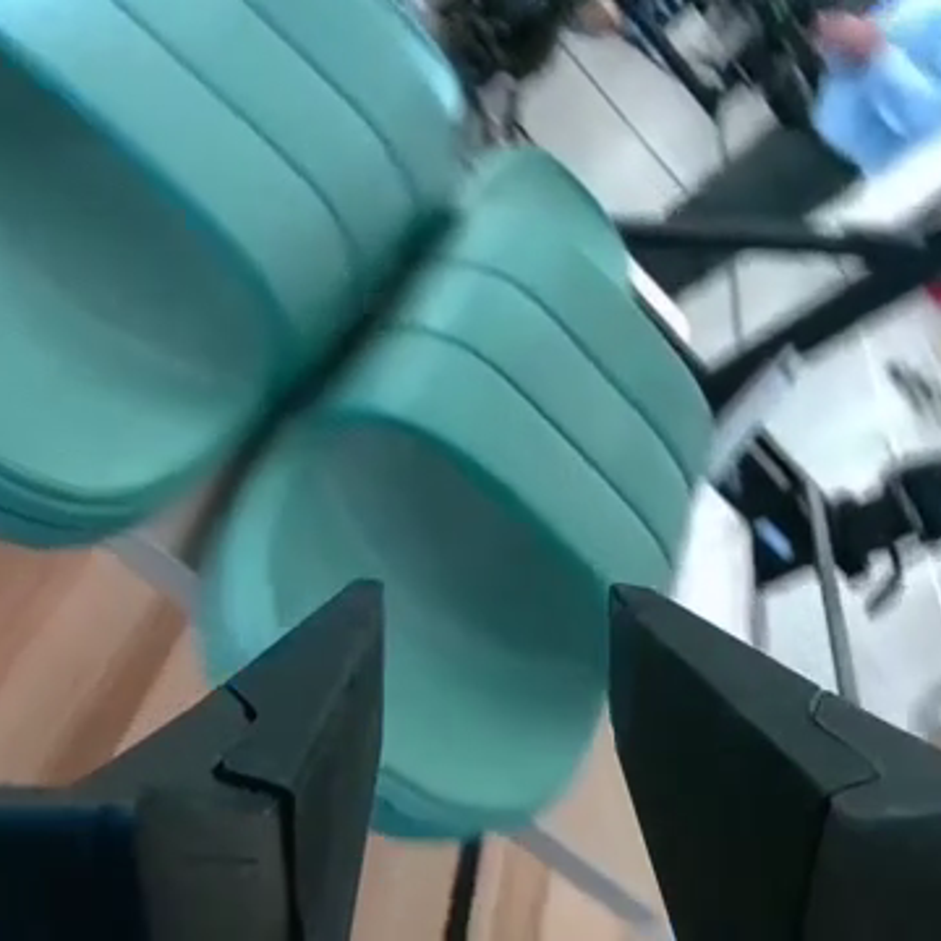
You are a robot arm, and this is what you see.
The arm's lateral step to align the jaws with the sage green slide at pixel 474,482 is 2 millimetres to the left.
Along the gripper's pointing direction, the sage green slide at pixel 474,482 lies ahead of the fingertips by 59 millimetres.
